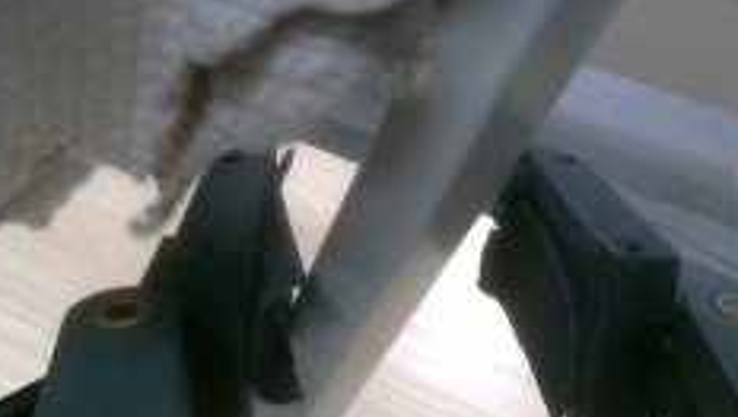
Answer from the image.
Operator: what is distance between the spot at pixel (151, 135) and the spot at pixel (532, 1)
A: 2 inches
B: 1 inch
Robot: A: 2 inches
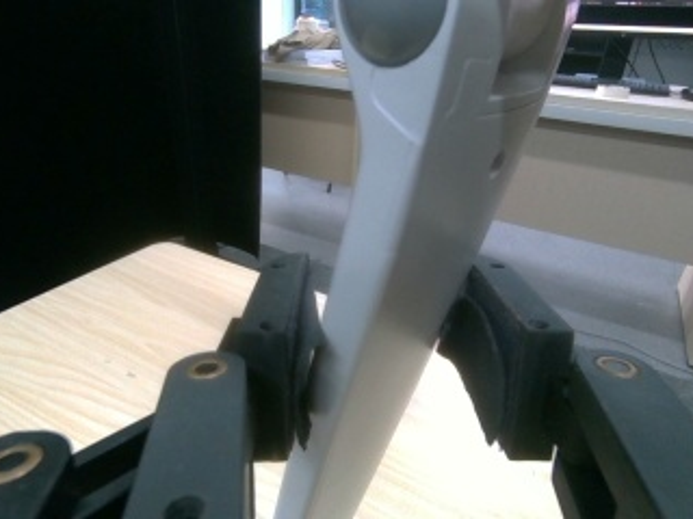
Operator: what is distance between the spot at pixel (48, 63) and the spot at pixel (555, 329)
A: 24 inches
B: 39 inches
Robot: B: 39 inches
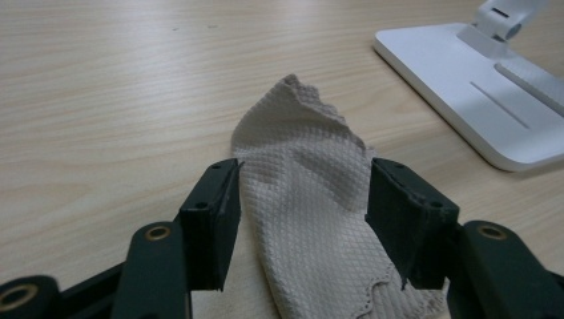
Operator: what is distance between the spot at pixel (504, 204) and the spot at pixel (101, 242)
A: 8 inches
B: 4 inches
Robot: A: 8 inches
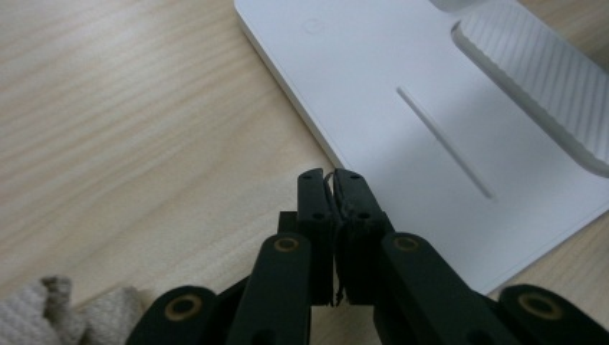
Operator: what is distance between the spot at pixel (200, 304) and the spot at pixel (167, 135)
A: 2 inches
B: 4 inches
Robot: B: 4 inches
